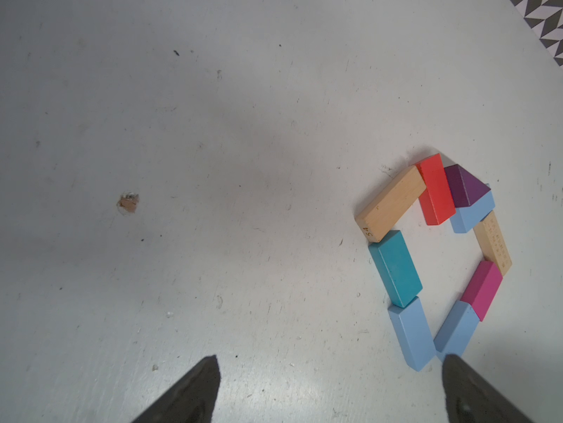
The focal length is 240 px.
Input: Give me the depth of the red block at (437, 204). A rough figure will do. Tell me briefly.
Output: From where the picture was taken, the red block at (437, 204) is about 237 millimeters away.
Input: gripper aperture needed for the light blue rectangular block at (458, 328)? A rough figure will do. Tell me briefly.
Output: The light blue rectangular block at (458, 328) is approximately 33 millimeters in width.
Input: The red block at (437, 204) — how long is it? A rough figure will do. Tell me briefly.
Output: The span of the red block at (437, 204) along its longest direction is 62 millimeters.
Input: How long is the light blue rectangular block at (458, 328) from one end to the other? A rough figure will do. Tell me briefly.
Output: The maximum extent of the light blue rectangular block at (458, 328) is roughly 64 millimeters.
